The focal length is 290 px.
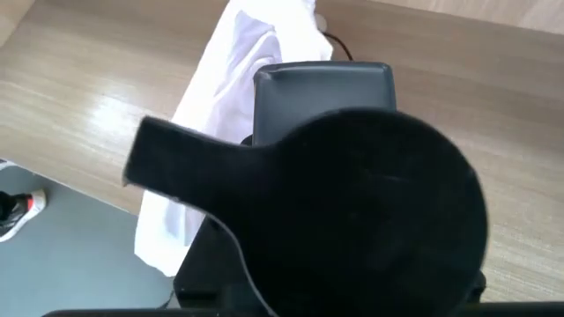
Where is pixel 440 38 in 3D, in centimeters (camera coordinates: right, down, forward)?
(24.8, -18.8, 44.9)

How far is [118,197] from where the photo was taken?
43.7cm

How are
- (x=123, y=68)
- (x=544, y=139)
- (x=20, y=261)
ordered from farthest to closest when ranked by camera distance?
(x=20, y=261), (x=123, y=68), (x=544, y=139)

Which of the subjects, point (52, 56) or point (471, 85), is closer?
point (471, 85)

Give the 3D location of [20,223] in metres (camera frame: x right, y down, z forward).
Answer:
(-1.112, 0.278, 1.216)

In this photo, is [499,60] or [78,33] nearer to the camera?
[499,60]

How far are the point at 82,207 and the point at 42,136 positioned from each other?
2.983 feet

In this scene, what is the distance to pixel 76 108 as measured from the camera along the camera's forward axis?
500 mm

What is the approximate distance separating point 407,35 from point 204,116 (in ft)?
1.156

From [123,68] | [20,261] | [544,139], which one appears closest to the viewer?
[544,139]

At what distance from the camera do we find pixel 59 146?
1.577ft

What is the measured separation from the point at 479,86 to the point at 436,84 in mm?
59

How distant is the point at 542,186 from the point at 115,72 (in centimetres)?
67.8

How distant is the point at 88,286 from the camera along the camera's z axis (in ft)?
3.642

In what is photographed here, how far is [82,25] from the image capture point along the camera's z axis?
0.564 meters

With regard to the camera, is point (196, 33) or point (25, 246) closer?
point (196, 33)

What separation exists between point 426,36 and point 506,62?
0.392 feet

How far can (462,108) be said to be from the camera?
0.412 meters

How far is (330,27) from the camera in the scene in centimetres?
48.7

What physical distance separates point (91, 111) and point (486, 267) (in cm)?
63.5

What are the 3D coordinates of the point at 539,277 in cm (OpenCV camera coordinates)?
(30.7, 14.3, 34.2)

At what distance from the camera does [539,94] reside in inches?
15.94

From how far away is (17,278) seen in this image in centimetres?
115.6
